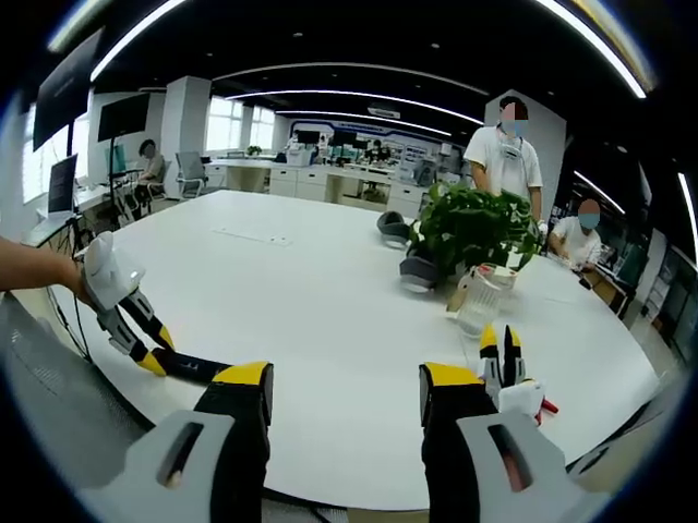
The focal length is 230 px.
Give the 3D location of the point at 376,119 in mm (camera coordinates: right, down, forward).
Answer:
(729, -3518, 4885)

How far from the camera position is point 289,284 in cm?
48.9

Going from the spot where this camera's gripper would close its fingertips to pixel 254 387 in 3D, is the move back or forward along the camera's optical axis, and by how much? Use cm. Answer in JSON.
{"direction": "back", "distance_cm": 4.4}

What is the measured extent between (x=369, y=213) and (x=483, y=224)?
734mm

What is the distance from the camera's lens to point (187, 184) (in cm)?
203.2

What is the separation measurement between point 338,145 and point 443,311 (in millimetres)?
5086

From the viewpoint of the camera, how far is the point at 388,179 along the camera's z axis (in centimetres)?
275.5

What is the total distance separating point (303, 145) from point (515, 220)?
5.156 metres

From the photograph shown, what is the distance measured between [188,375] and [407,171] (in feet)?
10.797

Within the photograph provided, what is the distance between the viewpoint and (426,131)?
484.9cm

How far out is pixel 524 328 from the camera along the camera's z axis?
0.438 m

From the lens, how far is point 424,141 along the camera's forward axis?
4.971 meters

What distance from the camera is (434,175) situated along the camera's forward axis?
288.5cm

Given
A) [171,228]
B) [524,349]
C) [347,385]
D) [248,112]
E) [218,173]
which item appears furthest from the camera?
[248,112]

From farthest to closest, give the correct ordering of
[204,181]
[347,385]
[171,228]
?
1. [204,181]
2. [171,228]
3. [347,385]

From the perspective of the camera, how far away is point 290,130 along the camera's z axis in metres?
5.522

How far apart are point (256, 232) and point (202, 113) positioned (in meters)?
4.392

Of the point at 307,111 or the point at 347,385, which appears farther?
the point at 307,111

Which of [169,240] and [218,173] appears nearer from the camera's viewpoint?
[169,240]

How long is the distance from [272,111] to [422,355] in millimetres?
7044

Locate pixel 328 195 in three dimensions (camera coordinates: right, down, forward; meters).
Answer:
(-0.238, -0.854, 2.889)

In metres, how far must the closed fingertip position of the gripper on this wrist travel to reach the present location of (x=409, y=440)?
0.201

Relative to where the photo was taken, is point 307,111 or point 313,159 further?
point 307,111

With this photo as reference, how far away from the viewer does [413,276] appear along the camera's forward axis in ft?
1.713

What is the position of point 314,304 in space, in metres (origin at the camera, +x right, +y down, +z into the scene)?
(-0.064, 0.084, 0.445)

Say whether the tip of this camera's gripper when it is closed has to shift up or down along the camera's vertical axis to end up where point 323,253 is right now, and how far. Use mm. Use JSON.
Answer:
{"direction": "up", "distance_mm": 79}

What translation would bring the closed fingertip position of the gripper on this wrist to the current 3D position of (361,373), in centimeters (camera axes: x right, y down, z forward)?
(1.0, 11.0, 18.6)
